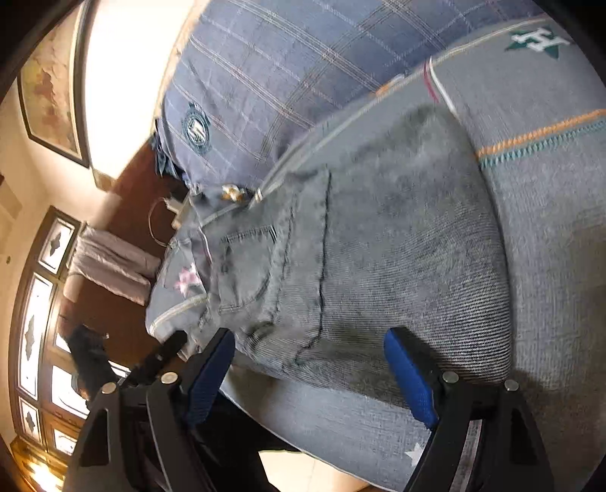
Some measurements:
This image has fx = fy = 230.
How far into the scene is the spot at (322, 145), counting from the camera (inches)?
~11.9in
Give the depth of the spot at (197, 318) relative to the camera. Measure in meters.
~0.457m
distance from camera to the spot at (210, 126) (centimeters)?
~46.7cm
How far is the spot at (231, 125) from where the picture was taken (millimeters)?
~440mm
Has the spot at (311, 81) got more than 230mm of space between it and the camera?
yes
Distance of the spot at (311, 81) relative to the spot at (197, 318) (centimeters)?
~51.4cm
